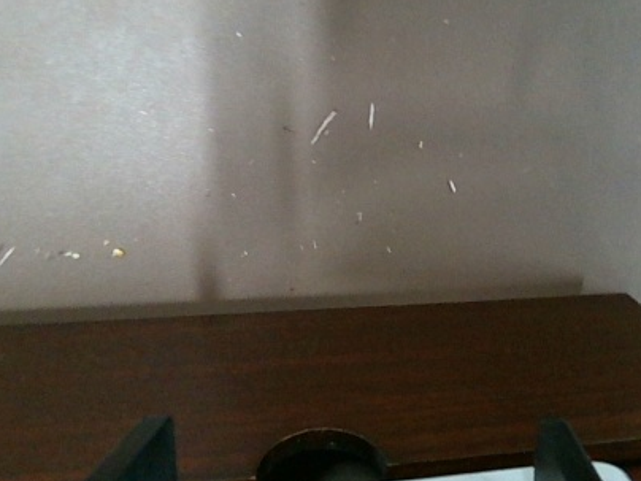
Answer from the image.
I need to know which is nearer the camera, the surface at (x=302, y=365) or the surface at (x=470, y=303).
surface at (x=302, y=365)
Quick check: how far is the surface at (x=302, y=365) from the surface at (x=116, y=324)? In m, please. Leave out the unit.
0.086
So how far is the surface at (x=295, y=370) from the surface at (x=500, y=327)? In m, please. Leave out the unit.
0.094
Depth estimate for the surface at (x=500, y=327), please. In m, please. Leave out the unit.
0.268
